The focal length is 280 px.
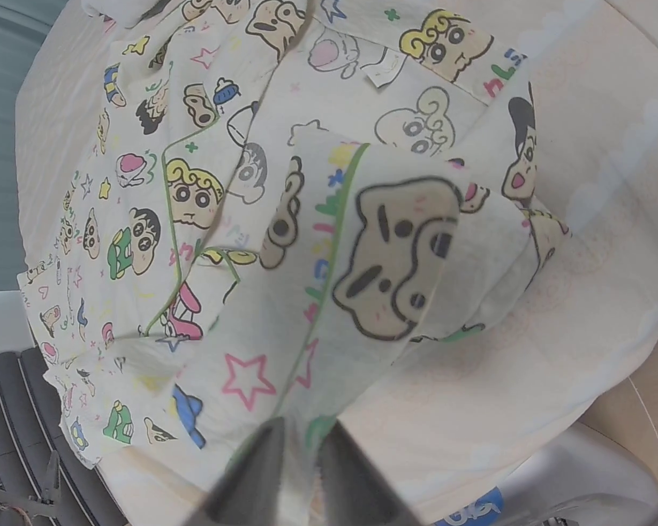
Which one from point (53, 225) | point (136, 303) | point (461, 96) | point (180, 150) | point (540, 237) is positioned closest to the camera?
point (540, 237)

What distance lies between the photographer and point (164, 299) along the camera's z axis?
17.4cm

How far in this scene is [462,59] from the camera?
0.11 meters

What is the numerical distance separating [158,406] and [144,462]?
0.09 m

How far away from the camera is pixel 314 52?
0.15 metres

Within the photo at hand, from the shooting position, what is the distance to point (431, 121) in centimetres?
13.2

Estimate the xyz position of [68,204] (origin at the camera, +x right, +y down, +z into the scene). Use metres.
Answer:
(-0.331, -0.081, 0.260)

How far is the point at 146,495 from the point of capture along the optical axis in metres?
0.19

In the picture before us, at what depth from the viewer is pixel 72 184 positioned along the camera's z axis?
254mm

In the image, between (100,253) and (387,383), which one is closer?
(387,383)

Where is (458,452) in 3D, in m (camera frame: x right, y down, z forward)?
(0.072, 0.099, 0.124)

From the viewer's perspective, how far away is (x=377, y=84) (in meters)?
0.14

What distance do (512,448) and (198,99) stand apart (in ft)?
0.98

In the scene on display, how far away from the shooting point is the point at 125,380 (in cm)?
18.7

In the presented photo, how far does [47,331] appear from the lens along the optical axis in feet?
0.92

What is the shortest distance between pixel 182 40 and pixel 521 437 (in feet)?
1.20

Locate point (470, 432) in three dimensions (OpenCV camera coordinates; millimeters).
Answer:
(75, 84, 121)

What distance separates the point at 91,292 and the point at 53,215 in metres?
0.20

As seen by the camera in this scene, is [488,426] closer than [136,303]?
Yes

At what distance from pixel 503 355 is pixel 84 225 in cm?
39.5

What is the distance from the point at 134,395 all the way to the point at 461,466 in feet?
0.80

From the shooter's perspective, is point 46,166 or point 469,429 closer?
point 469,429

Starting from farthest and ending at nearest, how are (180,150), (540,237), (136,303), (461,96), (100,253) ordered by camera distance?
(100,253) > (136,303) > (180,150) > (461,96) > (540,237)
